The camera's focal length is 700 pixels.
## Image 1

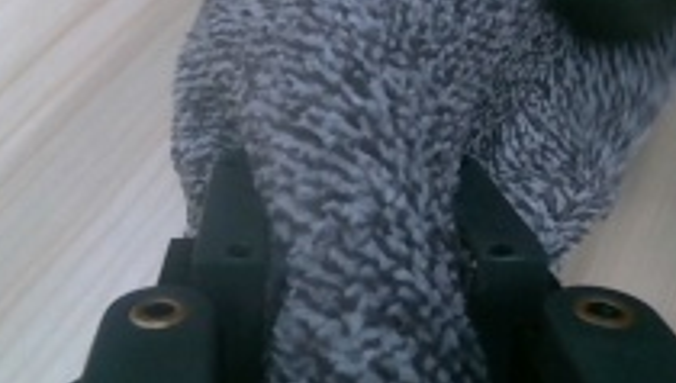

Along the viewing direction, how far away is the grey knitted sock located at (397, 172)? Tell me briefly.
The depth is 8.6 centimetres.
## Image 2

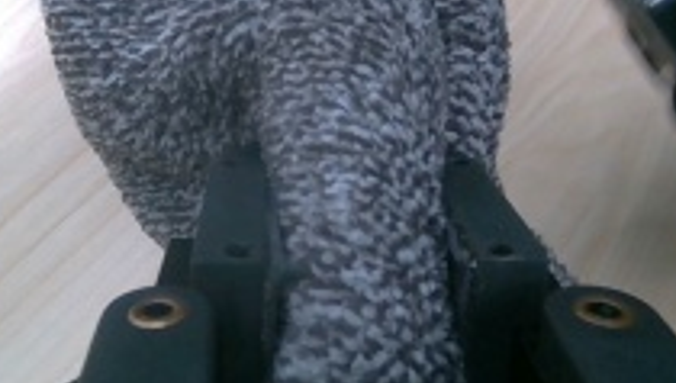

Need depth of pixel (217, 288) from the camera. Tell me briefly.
It's 7.1 centimetres away.
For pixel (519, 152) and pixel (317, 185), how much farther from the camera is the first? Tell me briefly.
Just about 16.2 centimetres.
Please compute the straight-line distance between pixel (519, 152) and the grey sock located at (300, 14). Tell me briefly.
16.7 centimetres
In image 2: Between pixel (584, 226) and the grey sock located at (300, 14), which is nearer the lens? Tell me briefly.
The grey sock located at (300, 14), by the look of it.
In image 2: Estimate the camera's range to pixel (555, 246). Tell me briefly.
Looks like 22.2 centimetres.
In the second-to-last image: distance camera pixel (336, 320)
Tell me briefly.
Close to 7.8 centimetres.
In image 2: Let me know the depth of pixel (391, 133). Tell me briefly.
It's 8.2 centimetres away.
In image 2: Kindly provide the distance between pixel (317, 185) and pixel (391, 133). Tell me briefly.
About 1.1 centimetres, straight-line.
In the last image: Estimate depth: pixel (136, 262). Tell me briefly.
Looks like 20.4 centimetres.
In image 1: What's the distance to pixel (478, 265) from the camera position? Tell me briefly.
Estimated at 8.0 centimetres.
